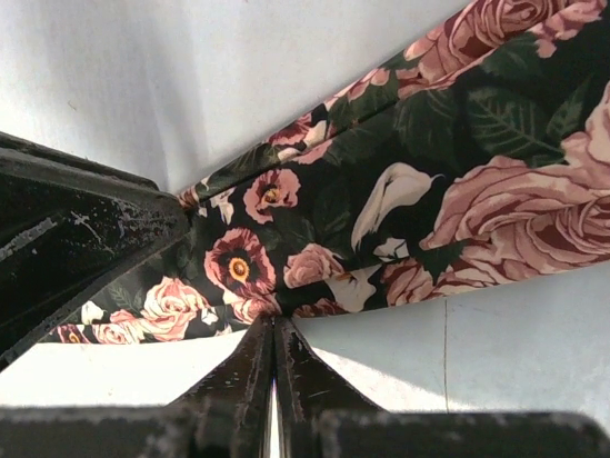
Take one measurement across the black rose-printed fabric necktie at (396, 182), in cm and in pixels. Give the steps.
True size ≈ 5.3 cm
Opposite edges: (373, 70), (421, 301)
Apparent size = √((421 − 373)² + (301 − 70)²) = 236 px
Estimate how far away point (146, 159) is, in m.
0.159
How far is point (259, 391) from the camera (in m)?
0.088
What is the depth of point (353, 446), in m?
0.032
